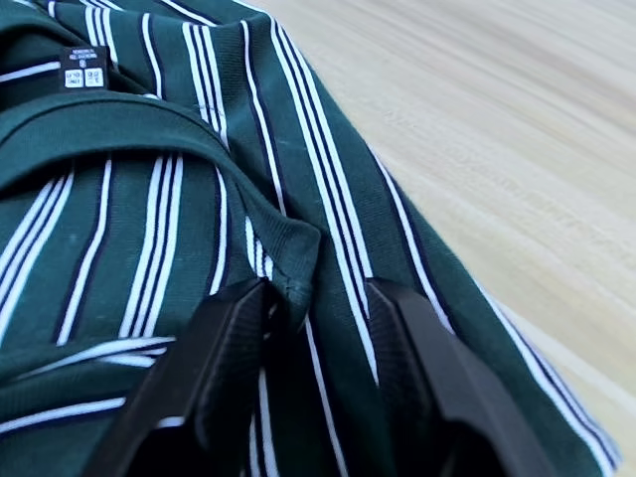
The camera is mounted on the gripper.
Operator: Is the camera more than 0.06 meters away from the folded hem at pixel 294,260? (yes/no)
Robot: yes
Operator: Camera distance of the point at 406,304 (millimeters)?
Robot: 77 millimeters
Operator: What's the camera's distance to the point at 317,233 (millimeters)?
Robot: 102 millimeters
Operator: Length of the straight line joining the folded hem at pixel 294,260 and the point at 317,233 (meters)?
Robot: 0.012 meters
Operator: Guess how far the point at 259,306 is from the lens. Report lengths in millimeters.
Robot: 90 millimeters
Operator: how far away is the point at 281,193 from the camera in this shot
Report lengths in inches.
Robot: 4.4 inches
